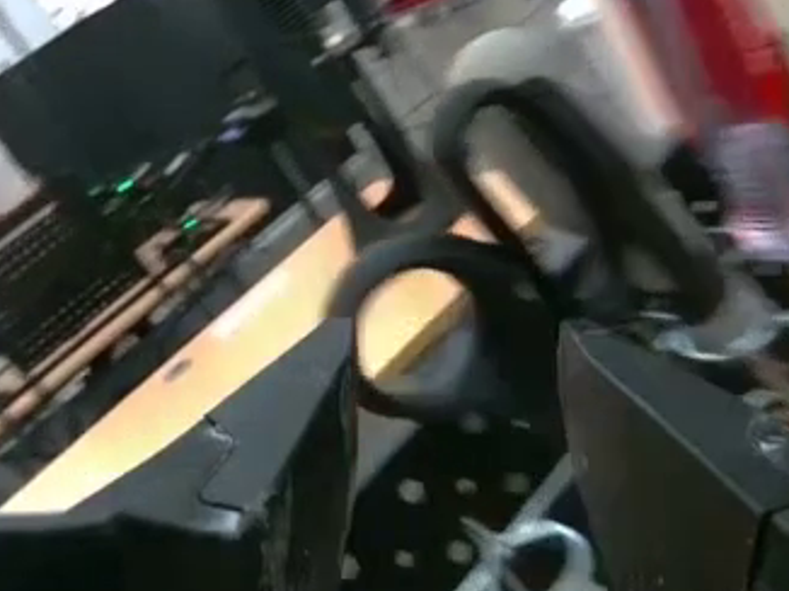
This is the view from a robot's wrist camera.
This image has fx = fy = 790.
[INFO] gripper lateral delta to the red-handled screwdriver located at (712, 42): 69 mm right
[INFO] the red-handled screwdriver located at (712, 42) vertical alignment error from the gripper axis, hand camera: 30 mm up
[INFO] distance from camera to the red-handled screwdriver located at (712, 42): 200 mm
